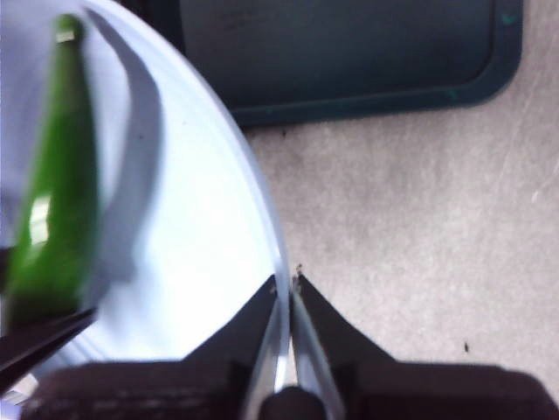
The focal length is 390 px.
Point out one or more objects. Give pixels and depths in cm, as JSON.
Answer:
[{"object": "pepper", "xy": [55, 211], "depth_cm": 16.0}]

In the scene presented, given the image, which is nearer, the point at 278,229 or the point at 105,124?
the point at 278,229

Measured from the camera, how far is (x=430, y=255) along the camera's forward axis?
22.4cm

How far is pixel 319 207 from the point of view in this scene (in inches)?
9.87

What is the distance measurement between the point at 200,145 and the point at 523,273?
0.572 ft

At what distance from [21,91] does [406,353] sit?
0.238 metres

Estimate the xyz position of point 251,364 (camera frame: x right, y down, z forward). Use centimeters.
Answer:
(-0.7, 3.1, 7.8)

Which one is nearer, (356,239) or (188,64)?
(188,64)

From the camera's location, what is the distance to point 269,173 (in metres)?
0.264

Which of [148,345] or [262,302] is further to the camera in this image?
[148,345]

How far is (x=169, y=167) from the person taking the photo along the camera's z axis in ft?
0.499

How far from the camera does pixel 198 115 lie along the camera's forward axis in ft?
0.441

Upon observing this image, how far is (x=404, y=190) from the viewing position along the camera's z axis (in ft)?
0.743

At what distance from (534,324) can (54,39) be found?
10.01 inches

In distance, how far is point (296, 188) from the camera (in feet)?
0.842

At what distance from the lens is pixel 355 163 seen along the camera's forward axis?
23.8 cm

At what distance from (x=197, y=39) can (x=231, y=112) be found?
0.198ft

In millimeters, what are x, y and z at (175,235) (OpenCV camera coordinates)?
(-46, 11, 161)
